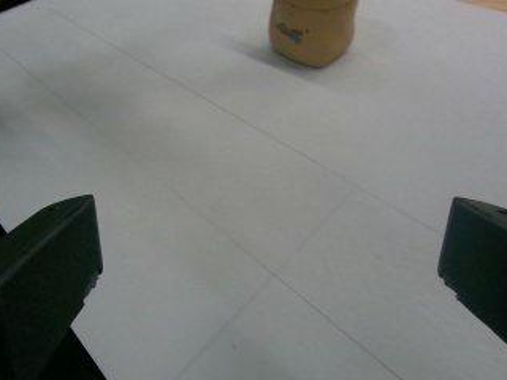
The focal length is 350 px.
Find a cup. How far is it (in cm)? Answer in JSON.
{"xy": [312, 30], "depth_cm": 31.0}
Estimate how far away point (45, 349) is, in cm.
6.5
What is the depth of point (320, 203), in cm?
24.7
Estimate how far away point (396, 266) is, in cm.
21.3
